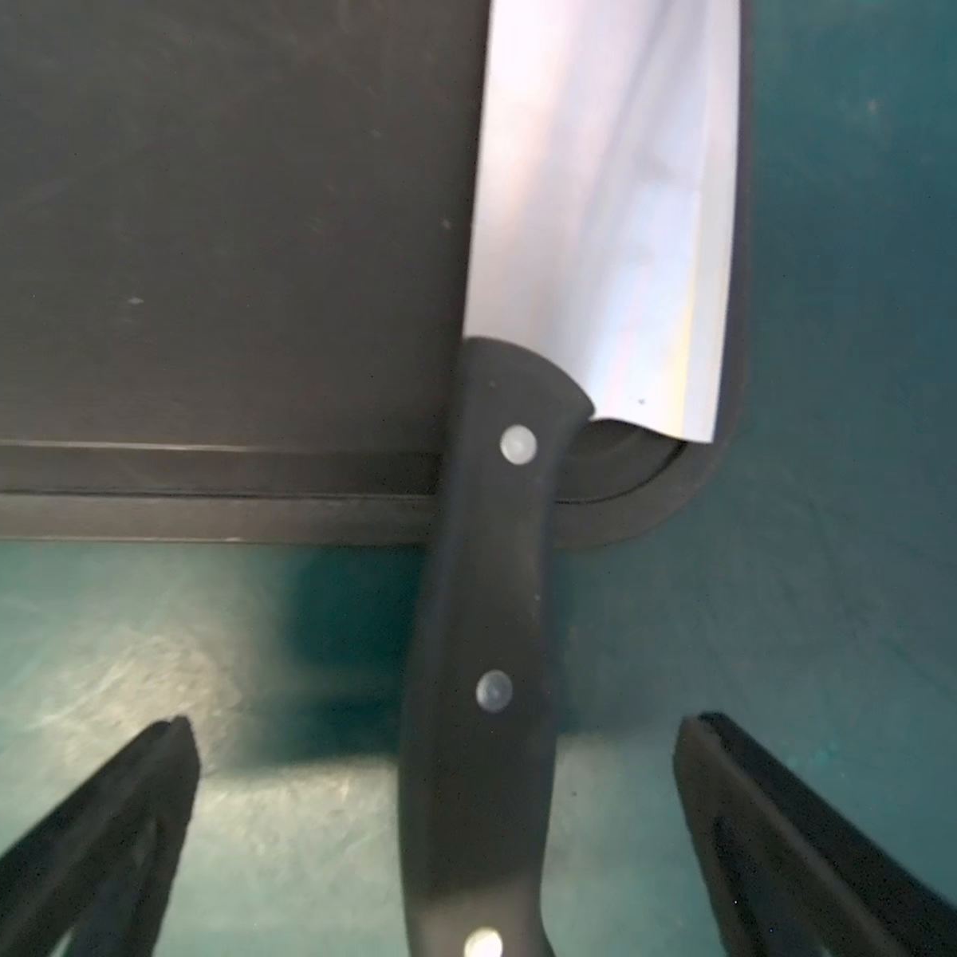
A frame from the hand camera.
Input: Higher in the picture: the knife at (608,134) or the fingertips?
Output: the knife at (608,134)
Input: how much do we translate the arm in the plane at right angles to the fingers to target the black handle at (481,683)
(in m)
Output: right by 0.011; up by 0.002
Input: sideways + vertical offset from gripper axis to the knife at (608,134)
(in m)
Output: right by 0.045; up by 0.096
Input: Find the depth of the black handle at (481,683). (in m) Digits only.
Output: 0.109
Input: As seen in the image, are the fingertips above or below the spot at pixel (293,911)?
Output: above
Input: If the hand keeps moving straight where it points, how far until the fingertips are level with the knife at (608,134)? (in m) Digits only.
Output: 0.091
